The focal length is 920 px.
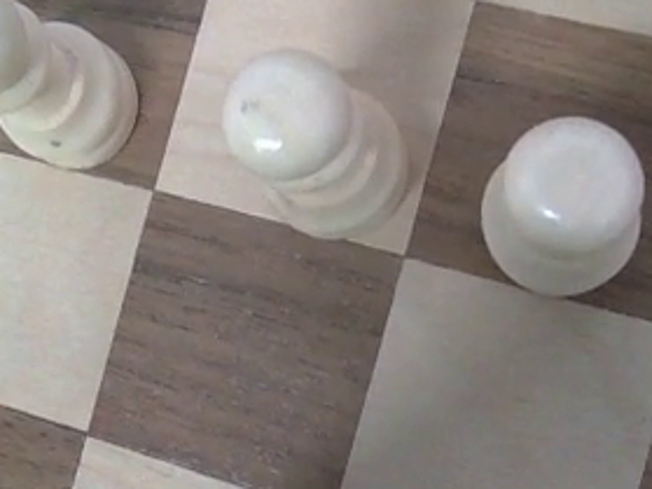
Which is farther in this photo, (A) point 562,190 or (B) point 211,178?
(B) point 211,178

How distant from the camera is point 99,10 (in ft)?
0.368

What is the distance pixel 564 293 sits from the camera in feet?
0.314

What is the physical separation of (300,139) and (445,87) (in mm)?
30

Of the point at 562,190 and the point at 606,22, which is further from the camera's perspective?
the point at 606,22

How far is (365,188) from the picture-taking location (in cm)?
9.3

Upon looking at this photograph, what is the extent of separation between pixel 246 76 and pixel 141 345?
40 mm

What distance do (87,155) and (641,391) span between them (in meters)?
0.067

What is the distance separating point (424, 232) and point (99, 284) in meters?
0.039

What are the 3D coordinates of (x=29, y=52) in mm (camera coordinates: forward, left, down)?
(90, 29, -18)

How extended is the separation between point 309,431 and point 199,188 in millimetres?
31

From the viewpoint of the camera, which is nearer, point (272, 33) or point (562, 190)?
point (562, 190)

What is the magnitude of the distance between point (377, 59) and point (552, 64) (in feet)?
0.063

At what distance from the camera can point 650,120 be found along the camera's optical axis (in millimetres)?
98

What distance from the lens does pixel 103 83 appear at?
10.3 cm

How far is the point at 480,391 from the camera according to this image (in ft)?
0.323

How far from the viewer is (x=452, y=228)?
0.332 feet

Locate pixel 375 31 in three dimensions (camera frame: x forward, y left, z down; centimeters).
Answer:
(10.5, -0.6, -2.4)

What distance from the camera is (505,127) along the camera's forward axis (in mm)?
101

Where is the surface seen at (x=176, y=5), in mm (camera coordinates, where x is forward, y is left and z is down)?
(110, 18, -28)

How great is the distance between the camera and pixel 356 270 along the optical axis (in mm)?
103
